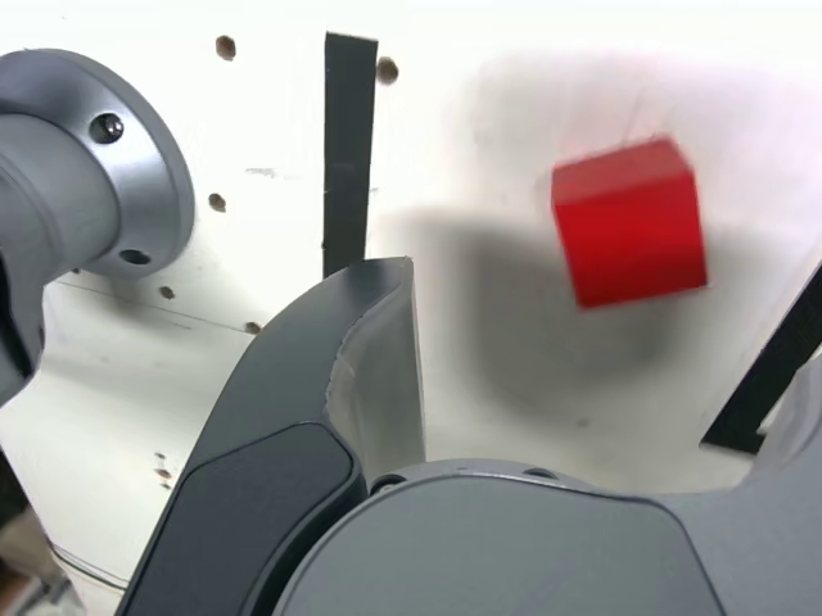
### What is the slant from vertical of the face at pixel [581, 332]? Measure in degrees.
90 degrees

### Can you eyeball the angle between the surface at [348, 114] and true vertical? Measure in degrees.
90 degrees

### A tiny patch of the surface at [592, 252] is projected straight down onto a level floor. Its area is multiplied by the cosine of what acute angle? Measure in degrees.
0 degrees

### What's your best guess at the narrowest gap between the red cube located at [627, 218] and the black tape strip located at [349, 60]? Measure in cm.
7.0cm

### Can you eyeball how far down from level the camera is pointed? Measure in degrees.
54 degrees

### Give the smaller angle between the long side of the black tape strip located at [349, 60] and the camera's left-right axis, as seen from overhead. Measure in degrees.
84 degrees

